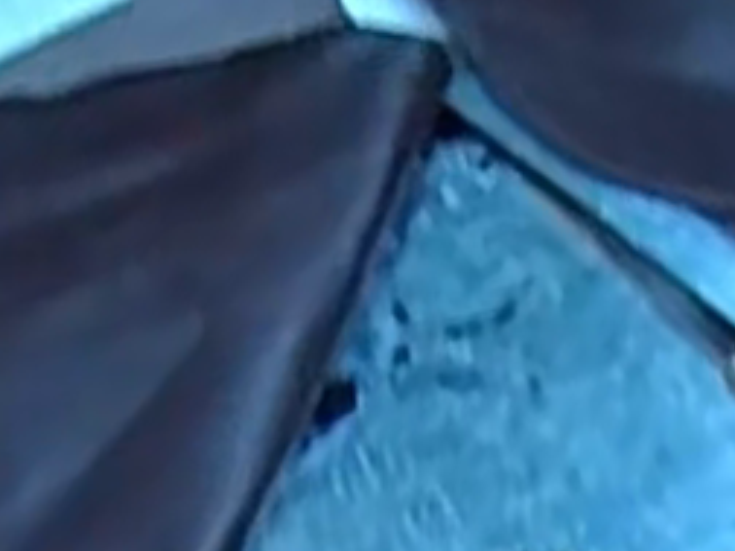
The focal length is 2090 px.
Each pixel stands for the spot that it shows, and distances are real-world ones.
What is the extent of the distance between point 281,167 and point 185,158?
0.125 feet

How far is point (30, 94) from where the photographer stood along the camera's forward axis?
2.642ft

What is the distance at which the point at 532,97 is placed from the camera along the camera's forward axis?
31.74 inches

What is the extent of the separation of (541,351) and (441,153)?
97mm

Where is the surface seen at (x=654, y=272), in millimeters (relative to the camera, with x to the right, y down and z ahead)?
(105, -1, 759)

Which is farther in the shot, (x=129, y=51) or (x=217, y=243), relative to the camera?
(x=129, y=51)

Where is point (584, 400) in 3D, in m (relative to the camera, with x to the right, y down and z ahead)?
(0.074, 0.043, 0.715)

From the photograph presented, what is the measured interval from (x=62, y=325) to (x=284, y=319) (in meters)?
0.074

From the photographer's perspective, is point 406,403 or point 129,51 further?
point 129,51

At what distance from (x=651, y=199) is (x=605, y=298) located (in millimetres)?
52

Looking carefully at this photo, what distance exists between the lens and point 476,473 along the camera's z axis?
0.697 m

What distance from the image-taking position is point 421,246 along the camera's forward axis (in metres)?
0.765

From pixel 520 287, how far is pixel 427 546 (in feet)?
0.379

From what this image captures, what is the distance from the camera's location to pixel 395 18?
0.823 m

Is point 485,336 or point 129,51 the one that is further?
point 129,51

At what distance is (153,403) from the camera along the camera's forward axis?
2.265 ft

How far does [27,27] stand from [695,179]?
265 mm

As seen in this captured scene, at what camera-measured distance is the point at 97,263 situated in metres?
0.729

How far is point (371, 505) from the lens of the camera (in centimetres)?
69.0

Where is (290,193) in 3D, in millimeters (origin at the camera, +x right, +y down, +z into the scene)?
(-27, -29, 738)

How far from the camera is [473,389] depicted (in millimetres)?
722
